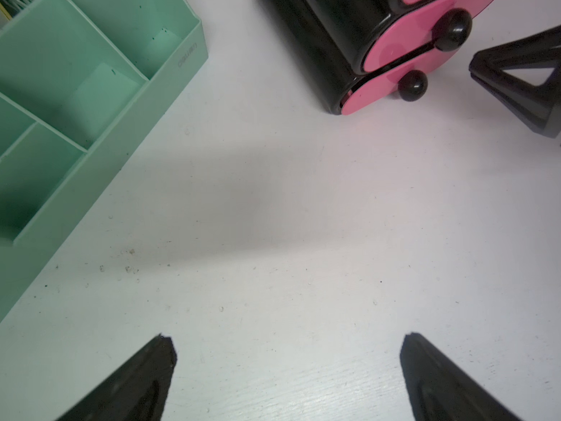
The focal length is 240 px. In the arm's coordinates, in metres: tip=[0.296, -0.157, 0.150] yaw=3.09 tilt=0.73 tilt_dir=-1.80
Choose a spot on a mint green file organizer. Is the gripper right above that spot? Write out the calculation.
Mint green file organizer: pixel (98, 119)
Going straight down, the gripper lands at: (266, 304)
Error right in the image ≈ -0.161 m
Error up in the image ≈ 0.157 m
Image right, in the arm's axes = (cos(yaw), sin(yaw)) = (cos(3.09), sin(3.09)) = (-0.999, 0.052)
Image up, in the arm's axes = (-sin(yaw), cos(yaw)) = (-0.052, -0.999)
Move = error right · image right + error up · image up = -0.161 · (-0.999, 0.052) + 0.157 · (-0.052, -0.999) = (0.153, -0.165) m
Target = tip + move = (0.296, -0.157) + (0.153, -0.165) = (0.449, -0.322) m
Length of the move = √(0.153² + (-0.165)²) = 0.225 m
Lined up (within 0.02 m)? 0.225 ≥ 0.02, so no
